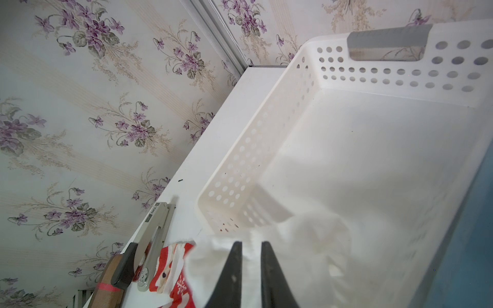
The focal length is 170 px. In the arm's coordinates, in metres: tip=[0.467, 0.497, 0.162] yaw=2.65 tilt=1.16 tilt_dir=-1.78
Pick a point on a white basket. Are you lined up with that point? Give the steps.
White basket: at (368, 149)
Spot straight below the gripper: (318, 269)
Offset right in the image: about 0.092 m
Offset up in the image: about 0.123 m
Image right, in the arm's axes = (cos(yaw), sin(yaw)) = (cos(2.65), sin(2.65)) = (-0.882, 0.472)
Image up, in the arm's axes = (-sin(yaw), cos(yaw)) = (-0.472, -0.882)
Move = offset right * image right + offset up * image up = 0.092 * (-0.882, 0.472) + 0.123 * (-0.472, -0.882) = (-0.139, -0.065) m
Target = tip + move = (0.467, 0.497) + (-0.139, -0.065) = (0.328, 0.432) m
Length of the move = sqrt((-0.139)^2 + (-0.065)^2) = 0.153 m
Lined up (within 0.02 m)? 0.153 >= 0.02, so no
